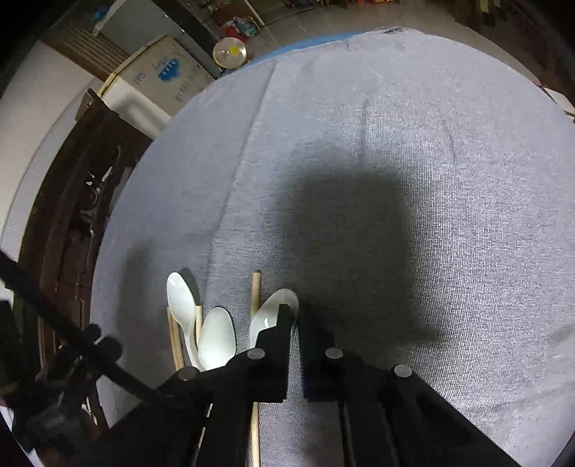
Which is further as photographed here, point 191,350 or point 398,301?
point 191,350

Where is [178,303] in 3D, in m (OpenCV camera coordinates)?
(-0.093, 0.042, 0.164)

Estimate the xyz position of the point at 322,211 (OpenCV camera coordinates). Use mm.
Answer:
(20, -26, 137)

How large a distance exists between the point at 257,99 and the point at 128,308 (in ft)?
0.978

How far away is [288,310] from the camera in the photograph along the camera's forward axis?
12.0 cm

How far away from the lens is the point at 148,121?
1048mm

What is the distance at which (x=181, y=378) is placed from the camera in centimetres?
6.3

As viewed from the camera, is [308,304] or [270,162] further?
[270,162]

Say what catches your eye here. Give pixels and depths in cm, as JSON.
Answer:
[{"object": "chopstick", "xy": [256, 291], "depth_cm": 14.0}]

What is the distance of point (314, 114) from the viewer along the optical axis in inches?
6.50

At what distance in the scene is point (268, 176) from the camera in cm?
16.5

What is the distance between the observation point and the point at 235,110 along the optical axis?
223mm

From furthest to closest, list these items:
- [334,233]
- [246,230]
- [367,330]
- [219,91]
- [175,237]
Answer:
[219,91] > [175,237] > [246,230] > [334,233] > [367,330]

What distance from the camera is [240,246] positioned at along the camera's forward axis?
0.517ft

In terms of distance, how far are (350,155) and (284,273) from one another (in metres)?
0.093

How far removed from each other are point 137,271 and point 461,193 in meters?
0.320

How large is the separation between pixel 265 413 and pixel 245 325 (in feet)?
0.204

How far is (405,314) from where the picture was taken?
100mm
